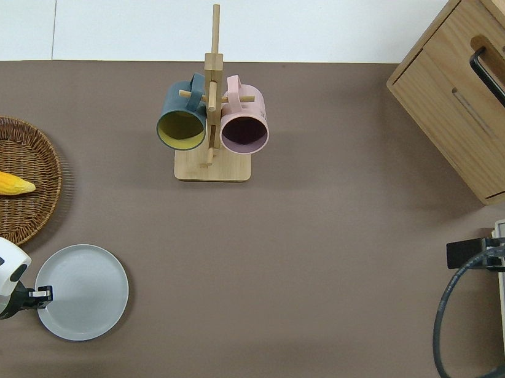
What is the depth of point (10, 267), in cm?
64.5
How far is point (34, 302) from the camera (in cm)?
79.2
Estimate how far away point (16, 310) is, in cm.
70.1
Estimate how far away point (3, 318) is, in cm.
69.6
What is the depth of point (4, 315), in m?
0.69
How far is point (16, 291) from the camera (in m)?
0.69
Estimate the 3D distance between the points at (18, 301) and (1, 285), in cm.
7.6
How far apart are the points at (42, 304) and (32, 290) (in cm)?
5.7
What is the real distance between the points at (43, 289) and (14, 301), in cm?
7.6
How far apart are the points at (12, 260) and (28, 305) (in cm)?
14.3
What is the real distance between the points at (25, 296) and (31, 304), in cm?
6.3
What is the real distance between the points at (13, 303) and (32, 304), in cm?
9.2
